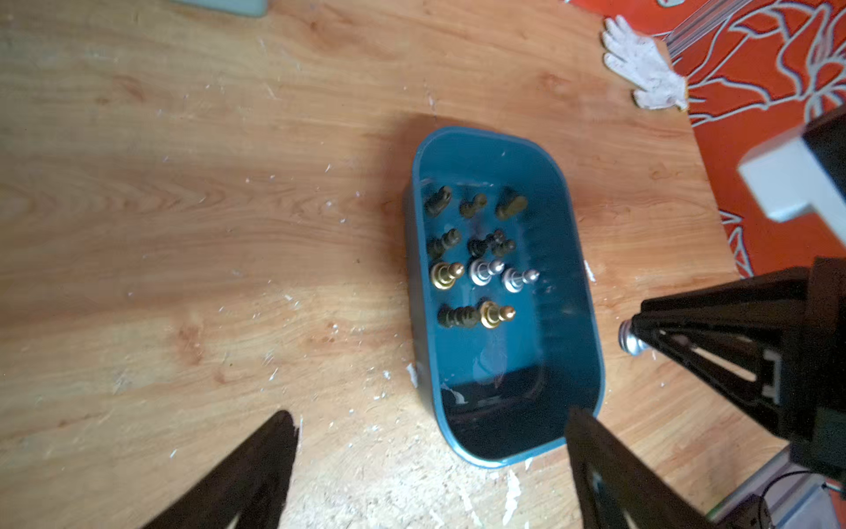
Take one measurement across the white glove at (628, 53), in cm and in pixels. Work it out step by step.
Real size: about 18.7 cm
Opposite edges: (605, 25), (672, 105)
Apparent size = sqrt((672 - 605)^2 + (105 - 25)^2) = 104 px
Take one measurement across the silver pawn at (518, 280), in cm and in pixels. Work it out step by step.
Real size: about 3.3 cm
Opposite edges: (502, 280), (535, 281)
Apparent size = sqrt((535 - 502)^2 + (281 - 280)^2) = 33 px
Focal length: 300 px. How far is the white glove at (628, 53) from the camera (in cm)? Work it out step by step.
Distance = focal length * real size / apparent size = 300 * 18.7 / 104 = 53.9 cm
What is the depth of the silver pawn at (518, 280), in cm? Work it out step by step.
Distance = focal length * real size / apparent size = 300 * 3.3 / 33 = 30.0 cm
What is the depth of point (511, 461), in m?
0.202
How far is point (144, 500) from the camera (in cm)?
17.8
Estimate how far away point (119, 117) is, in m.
0.213
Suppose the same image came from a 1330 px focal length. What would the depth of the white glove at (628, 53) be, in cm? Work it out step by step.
Distance = focal length * real size / apparent size = 1330 * 18.7 / 104 = 239.1 cm
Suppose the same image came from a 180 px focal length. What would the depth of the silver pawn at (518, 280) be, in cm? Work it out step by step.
Distance = focal length * real size / apparent size = 180 * 3.3 / 33 = 18.0 cm
